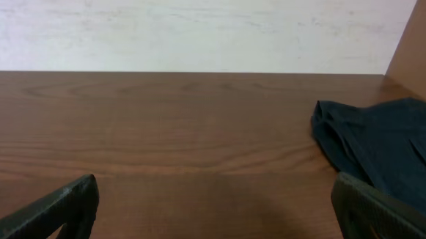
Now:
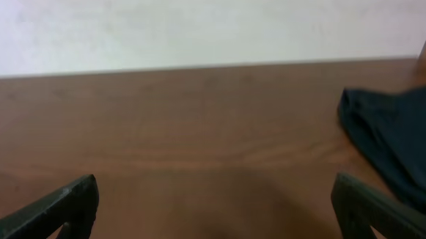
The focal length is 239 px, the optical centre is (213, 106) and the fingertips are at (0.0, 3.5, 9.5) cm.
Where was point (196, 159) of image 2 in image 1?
[171, 164]
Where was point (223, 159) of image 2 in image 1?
[199, 165]
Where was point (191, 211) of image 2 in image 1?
[166, 218]
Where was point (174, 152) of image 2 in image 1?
[150, 156]
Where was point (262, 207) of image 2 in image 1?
[236, 215]
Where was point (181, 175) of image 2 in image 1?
[156, 180]
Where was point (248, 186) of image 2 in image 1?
[223, 193]
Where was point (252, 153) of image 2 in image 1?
[228, 160]
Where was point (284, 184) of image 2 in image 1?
[259, 191]
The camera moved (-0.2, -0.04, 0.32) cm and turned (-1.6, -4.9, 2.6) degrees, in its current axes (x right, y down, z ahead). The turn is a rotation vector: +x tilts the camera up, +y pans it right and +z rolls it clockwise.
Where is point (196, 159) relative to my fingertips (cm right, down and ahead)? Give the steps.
Match in image 1: (171, 164)
Lens distortion: small
Corrected for the turn = (171, 164) rotated by (1.6, 4.9, -2.6) degrees = (194, 158)
Parallax in x = 194 - 196 = -2 px, too small to triangulate
Estimated depth ≈ 34.2 cm
Right of the camera = (x - centre x) · depth / focal length = (196 - 213) · 34.2 / 239 = -2.4 cm
Down from the camera = (y - centre y) · depth / focal length = (159 - 106) · 34.2 / 239 = 7.6 cm
Offset = (right, down, depth) - fingertips = (-2.4, 7.6, 34.2) - (0.0, 3.5, 9.5) = (-2.4, 4.1, 24.7) cm
Between the fingers? no
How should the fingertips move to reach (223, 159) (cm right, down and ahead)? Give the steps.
Match in image 1: (199, 165)
Lens distortion: small
Corrected for the turn = (199, 165) rotated by (1.6, 4.9, -2.6) degrees = (222, 158)
Parallax in x = 222 - 223 = -1 px, too small to triangulate
Estimated depth ≈ 33.9 cm
Right of the camera = (x - centre x) · depth / focal length = (223 - 213) · 33.9 / 239 = 1.4 cm
Down from the camera = (y - centre y) · depth / focal length = (159 - 106) · 33.9 / 239 = 7.5 cm
Offset = (right, down, depth) - fingertips = (1.4, 7.5, 33.9) - (0.0, 3.5, 9.5) = (1.4, 4.0, 24.4) cm
Between the fingers? no
